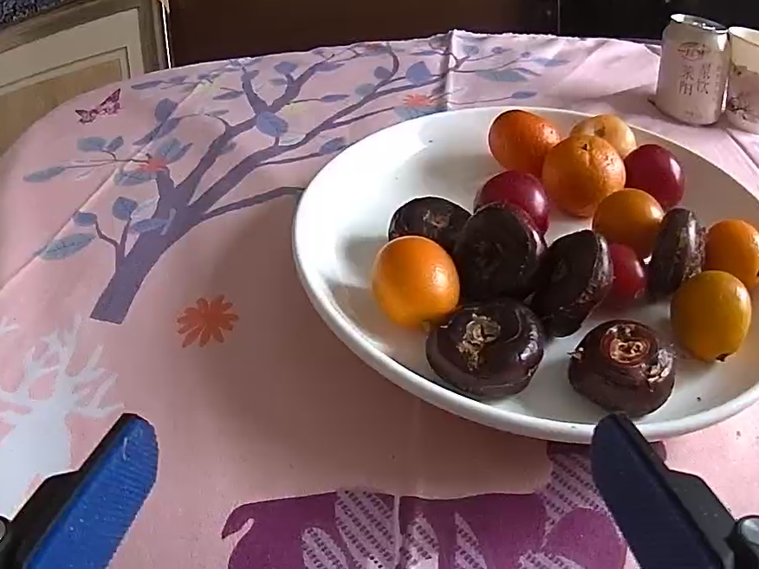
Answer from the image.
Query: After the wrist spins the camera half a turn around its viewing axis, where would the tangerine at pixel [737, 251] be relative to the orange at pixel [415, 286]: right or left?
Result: Left
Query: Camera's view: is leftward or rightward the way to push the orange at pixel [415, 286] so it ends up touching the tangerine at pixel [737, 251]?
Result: Rightward
